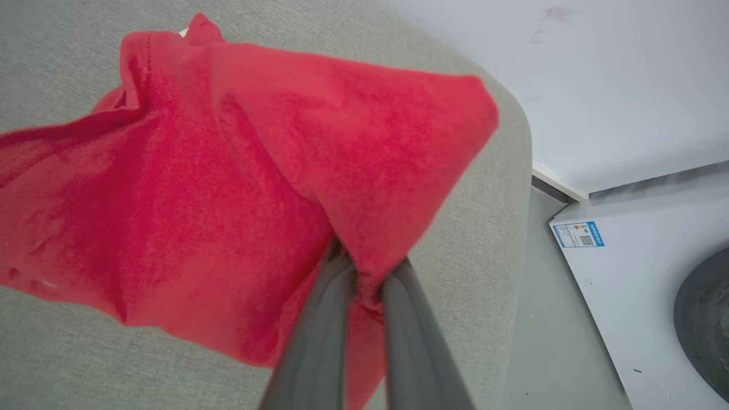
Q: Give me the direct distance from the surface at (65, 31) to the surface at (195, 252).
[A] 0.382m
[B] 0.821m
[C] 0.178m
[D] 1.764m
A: [C] 0.178m
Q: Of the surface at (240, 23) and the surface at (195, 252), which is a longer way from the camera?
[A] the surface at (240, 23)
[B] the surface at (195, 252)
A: [A] the surface at (240, 23)
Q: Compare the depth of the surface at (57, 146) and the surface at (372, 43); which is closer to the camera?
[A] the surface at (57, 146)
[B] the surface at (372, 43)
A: [A] the surface at (57, 146)
